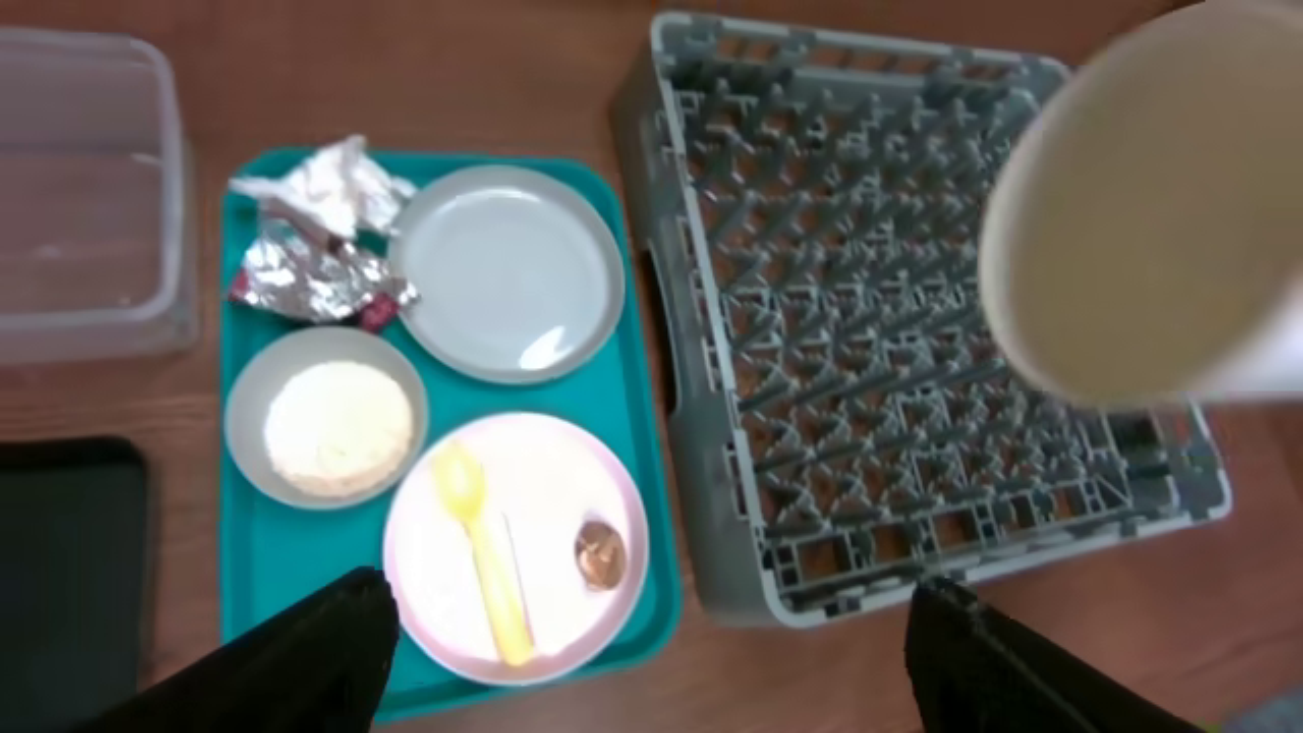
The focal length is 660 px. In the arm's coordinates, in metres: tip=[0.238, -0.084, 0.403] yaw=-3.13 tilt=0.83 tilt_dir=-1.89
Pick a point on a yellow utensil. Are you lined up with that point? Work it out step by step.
Yellow utensil: pixel (459, 475)
Spot straight below the gripper: (451, 588)
Gap right in the picture ≈ -0.003 m
Gap up in the picture ≈ 0.077 m
Picture right, in the arm's axes = (cos(yaw), sin(yaw)) = (cos(-3.13), sin(-3.13)) = (-1.000, -0.012)
Picture up, in the arm's axes = (-sin(yaw), cos(yaw)) = (0.012, -1.000)
Move = gap right × picture right + gap up × picture up = -0.003 × (-1.000, -0.012) + 0.077 × (0.012, -1.000) = (0.004, -0.077) m
New position = tip + move = (0.238, -0.084) + (0.004, -0.077) = (0.242, -0.161) m
Distance to move = √(0.004² + (-0.077)²) = 0.077 m
Lined up (within 0.02 m)? 0.077 ≥ 0.02, so no
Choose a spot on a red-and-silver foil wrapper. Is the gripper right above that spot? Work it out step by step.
Red-and-silver foil wrapper: pixel (310, 277)
Spot straight below the gripper: (451, 588)
Gap right in the picture ≈ -0.119 m
Gap up in the picture ≈ 0.203 m
Picture right, in the arm's axes = (cos(yaw), sin(yaw)) = (cos(-3.13), sin(-3.13)) = (-1.000, -0.012)
Picture up, in the arm's axes = (-sin(yaw), cos(yaw)) = (0.012, -1.000)
Move = gap right × picture right + gap up × picture up = -0.119 × (-1.000, -0.012) + 0.203 × (0.012, -1.000) = (0.121, -0.202) m
New position = tip + move = (0.238, -0.084) + (0.121, -0.202) = (0.359, -0.286) m
Distance to move = √(0.121² + (-0.202)²) = 0.235 m
Lined up (within 0.02 m)? 0.235 ≥ 0.02, so no
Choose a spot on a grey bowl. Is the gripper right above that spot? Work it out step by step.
Grey bowl: pixel (318, 345)
Spot straight below the gripper: (451, 588)
Gap right in the picture ≈ -0.106 m
Gap up in the picture ≈ 0.157 m
Picture right, in the arm's axes = (cos(yaw), sin(yaw)) = (cos(-3.13), sin(-3.13)) = (-1.000, -0.012)
Picture up, in the arm's axes = (-sin(yaw), cos(yaw)) = (0.012, -1.000)
Move = gap right × picture right + gap up × picture up = -0.106 × (-1.000, -0.012) + 0.157 × (0.012, -1.000) = (0.108, -0.156) m
New position = tip + move = (0.238, -0.084) + (0.108, -0.156) = (0.346, -0.240) m
Distance to move = √(0.108² + (-0.156)²) = 0.190 m
Lined up (within 0.02 m)? 0.190 ≥ 0.02, so no
